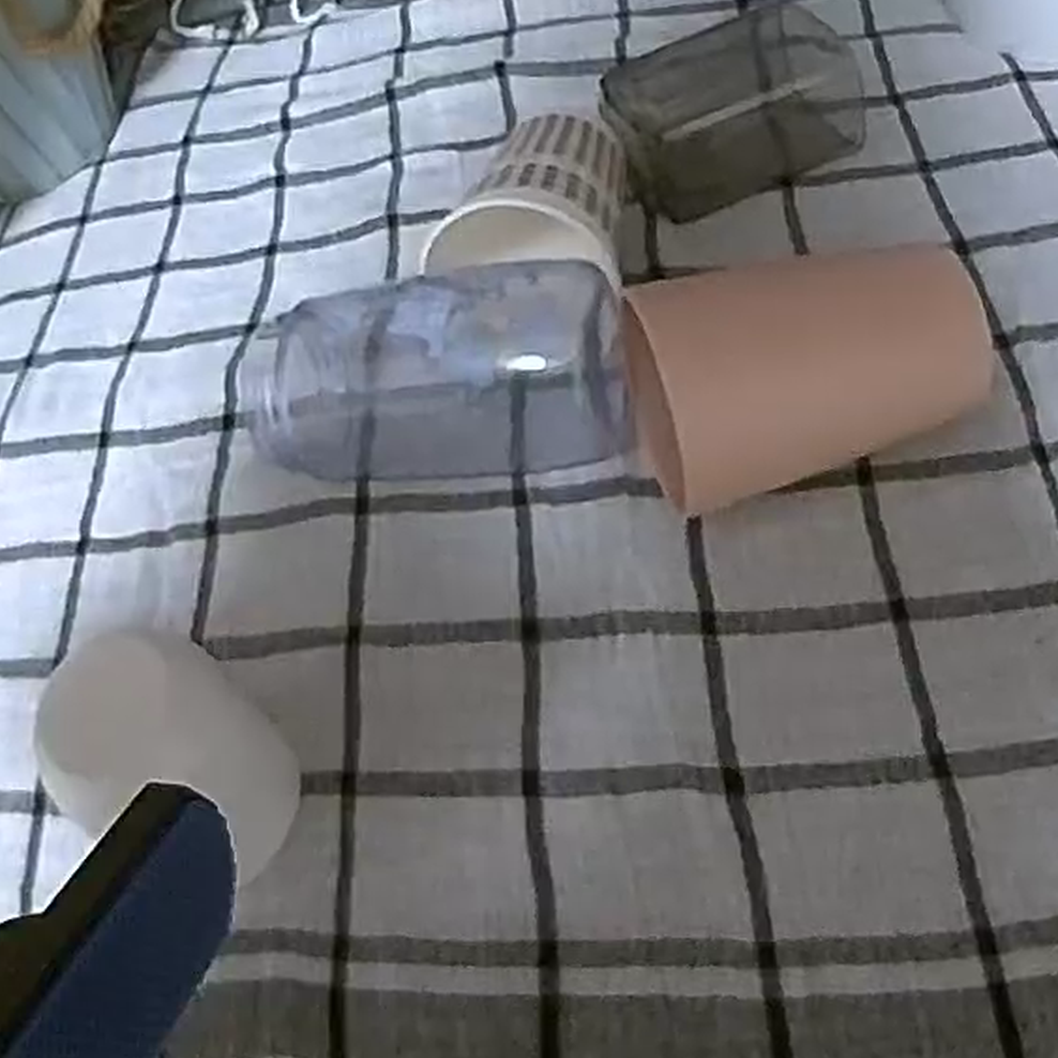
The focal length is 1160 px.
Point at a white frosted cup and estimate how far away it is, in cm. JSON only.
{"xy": [139, 708], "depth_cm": 28.4}
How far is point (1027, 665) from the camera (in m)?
0.330
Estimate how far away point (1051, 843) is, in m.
0.295
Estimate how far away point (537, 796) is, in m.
0.322
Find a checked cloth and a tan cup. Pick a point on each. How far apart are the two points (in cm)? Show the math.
Checked cloth: pixel (755, 843), depth ~ 30.7 cm
Tan cup: pixel (764, 377), depth ~ 33.4 cm
Offset across the image ~ 12.9 cm
Depth offset = 33.4 - 30.7 = 2.7 cm
Straight-line distance = sqrt(offset across the image**2 + depth offset**2) = sqrt(12.9**2 + 2.7**2) = 13.2 cm
